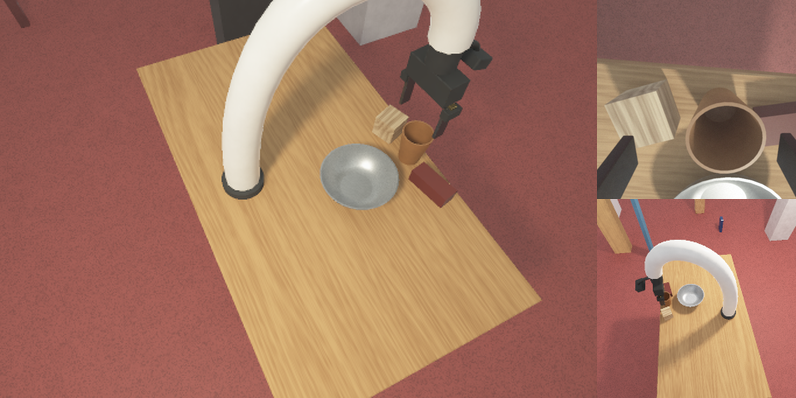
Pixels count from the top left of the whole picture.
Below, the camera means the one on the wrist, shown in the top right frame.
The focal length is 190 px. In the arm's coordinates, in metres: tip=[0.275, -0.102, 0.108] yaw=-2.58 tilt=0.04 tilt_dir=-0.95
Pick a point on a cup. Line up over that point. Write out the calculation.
Cup: at (724, 133)
Where the gripper would land: (707, 100)
Error right in the image ≈ 0.020 m
Error up in the image ≈ -0.032 m
Image right, in the arm's axes = (cos(yaw), sin(yaw)) = (cos(-2.58), sin(-2.58)) = (-0.846, -0.533)
Image up, in the arm's axes = (-sin(yaw), cos(yaw)) = (0.533, -0.846)
Move = error right × image right + error up × image up = 0.020 × (-0.846, -0.533) + (-0.032) × (0.533, -0.846) = (-0.034, 0.016) m
Target = tip + move = (0.275, -0.102) + (-0.034, 0.016) = (0.241, -0.086) m
Length of the move = √((-0.034)² + 0.016²) = 0.038 m
Lined up before moving (within 0.02 m)? 0.038 ≥ 0.02, so no
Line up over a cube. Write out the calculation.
Cube: at (645, 114)
Where the gripper would land: (707, 100)
Error right in the image ≈ -0.060 m
Error up in the image ≈ 0.002 m
Image right, in the arm's axes = (cos(yaw), sin(yaw)) = (cos(-2.58), sin(-2.58)) = (-0.846, -0.533)
Image up, in the arm's axes = (-sin(yaw), cos(yaw)) = (0.533, -0.846)
Move = error right × image right + error up × image up = -0.060 × (-0.846, -0.533) + 0.002 × (0.533, -0.846) = (0.052, 0.030) m
Target = tip + move = (0.275, -0.102) + (0.052, 0.030) = (0.327, -0.072) m
Length of the move = √(0.052² + 0.030²) = 0.060 m
Lined up before moving (within 0.02 m)? 0.060 ≥ 0.02, so no
